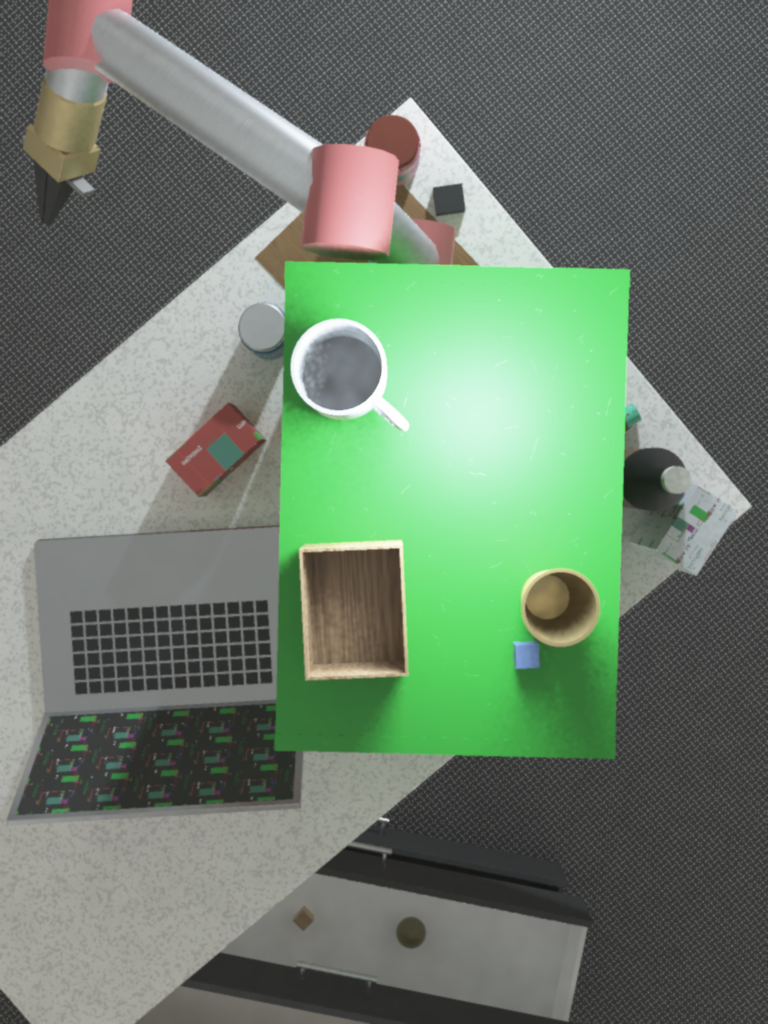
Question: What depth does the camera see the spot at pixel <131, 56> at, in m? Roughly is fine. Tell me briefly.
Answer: Somewhere near 1.2 m.

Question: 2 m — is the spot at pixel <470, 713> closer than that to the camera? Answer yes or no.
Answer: yes

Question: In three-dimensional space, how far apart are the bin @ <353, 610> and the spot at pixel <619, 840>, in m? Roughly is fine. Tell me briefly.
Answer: They're about 1.6 m apart.

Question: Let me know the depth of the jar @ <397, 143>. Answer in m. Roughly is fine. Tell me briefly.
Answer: Roughly 1.6 m from the viewpoint.

